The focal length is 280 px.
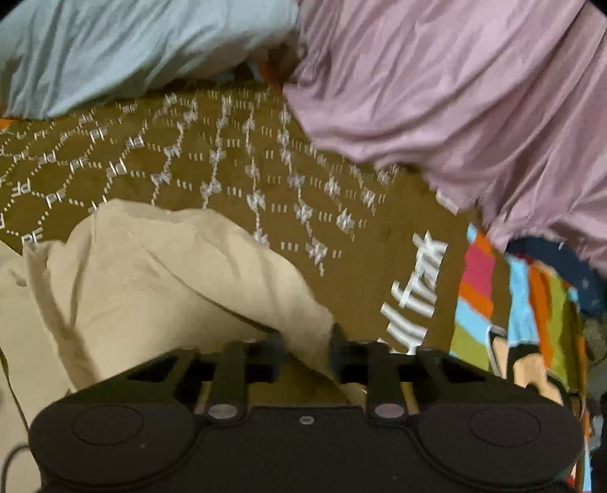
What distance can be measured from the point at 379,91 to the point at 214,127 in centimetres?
40.5

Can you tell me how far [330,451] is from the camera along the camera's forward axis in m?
0.044

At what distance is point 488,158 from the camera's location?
0.680 metres

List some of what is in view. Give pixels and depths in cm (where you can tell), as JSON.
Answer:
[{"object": "bright cartoon blanket", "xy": [520, 303], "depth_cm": 48.4}, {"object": "hood", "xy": [159, 280]}]

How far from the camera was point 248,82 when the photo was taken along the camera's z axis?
26.88 inches

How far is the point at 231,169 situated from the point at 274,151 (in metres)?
0.107

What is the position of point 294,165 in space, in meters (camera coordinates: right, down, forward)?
(-0.022, -0.163, 0.463)

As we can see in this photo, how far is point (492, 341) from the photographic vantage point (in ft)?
1.269

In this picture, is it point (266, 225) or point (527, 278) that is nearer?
point (266, 225)

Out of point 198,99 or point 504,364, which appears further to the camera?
point 198,99

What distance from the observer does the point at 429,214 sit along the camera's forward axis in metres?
0.547

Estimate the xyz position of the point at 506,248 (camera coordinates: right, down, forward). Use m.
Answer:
(0.598, -0.039, 0.699)

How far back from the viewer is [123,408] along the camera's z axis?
0.049 m

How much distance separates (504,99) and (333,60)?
50.5 cm

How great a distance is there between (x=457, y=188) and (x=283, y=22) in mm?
681

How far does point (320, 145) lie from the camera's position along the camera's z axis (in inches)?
21.38

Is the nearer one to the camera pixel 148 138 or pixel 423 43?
pixel 148 138

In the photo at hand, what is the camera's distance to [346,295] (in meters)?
0.335
